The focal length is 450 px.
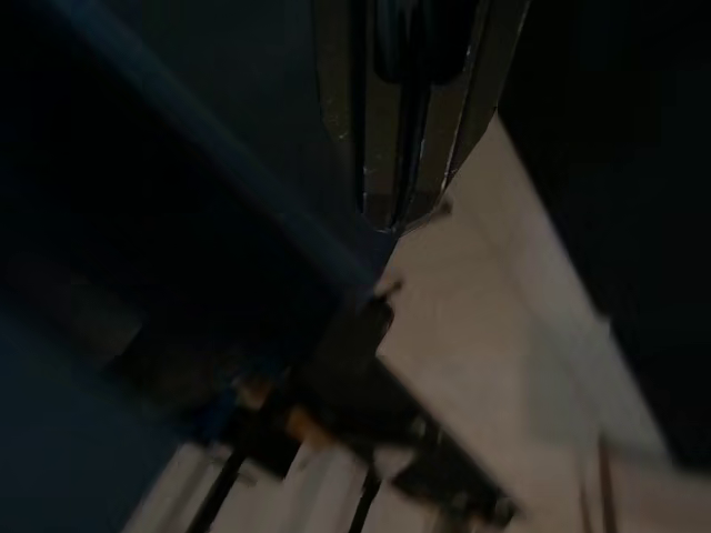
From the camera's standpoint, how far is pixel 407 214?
9.2 centimetres

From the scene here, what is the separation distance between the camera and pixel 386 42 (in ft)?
0.211

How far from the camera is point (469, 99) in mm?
71

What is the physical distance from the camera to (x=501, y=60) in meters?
0.067

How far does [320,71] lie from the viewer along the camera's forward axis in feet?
0.223

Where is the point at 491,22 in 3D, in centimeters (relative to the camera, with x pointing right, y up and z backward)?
(1.9, 3.3, -6.3)

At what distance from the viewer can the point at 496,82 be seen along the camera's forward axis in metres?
0.069

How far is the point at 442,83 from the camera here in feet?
0.223

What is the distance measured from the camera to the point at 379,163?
0.265 feet

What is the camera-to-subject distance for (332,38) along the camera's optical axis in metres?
0.064

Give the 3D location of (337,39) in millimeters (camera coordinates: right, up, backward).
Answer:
(-3, 32, -65)
